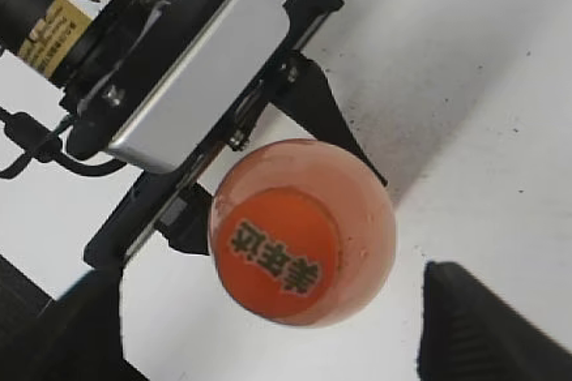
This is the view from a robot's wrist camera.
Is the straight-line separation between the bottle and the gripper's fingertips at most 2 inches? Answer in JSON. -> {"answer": true}
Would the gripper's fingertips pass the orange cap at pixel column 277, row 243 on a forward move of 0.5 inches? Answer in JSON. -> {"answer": false}
